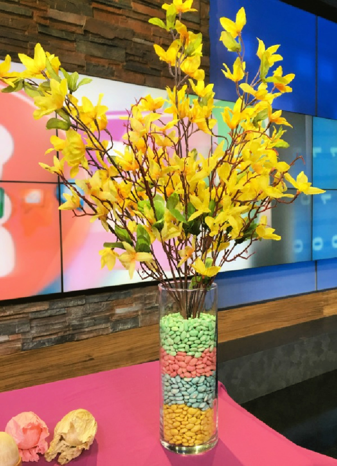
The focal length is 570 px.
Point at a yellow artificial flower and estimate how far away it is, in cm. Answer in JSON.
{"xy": [71, 150], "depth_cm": 90.6}
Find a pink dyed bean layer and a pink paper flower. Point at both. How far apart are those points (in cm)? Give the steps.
Pink dyed bean layer: at (188, 364), depth ~ 98.8 cm
Pink paper flower: at (28, 435), depth ~ 98.7 cm
Offset across the image ~ 30.6 cm
Depth offset = 98.8 - 98.7 = 0.1 cm
Straight-line distance = sqrt(offset across the image**2 + depth offset**2) = sqrt(30.6**2 + 0.1**2) = 30.6 cm
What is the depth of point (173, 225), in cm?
94.6
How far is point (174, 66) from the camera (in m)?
0.995
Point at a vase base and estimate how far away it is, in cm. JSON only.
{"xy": [190, 448], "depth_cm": 101.0}
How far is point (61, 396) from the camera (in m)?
1.270
